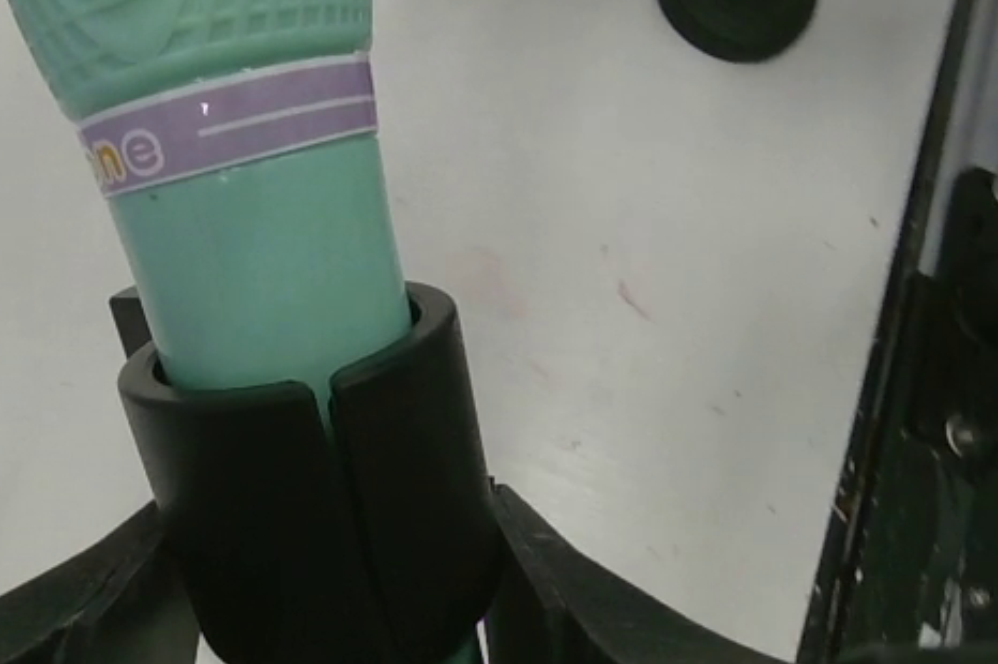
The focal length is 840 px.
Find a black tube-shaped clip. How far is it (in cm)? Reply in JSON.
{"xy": [341, 562], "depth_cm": 10.9}
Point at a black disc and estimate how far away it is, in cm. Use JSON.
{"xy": [731, 16], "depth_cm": 55.3}
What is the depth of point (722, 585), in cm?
47.8
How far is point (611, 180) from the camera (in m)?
0.527
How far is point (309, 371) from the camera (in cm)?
10.5
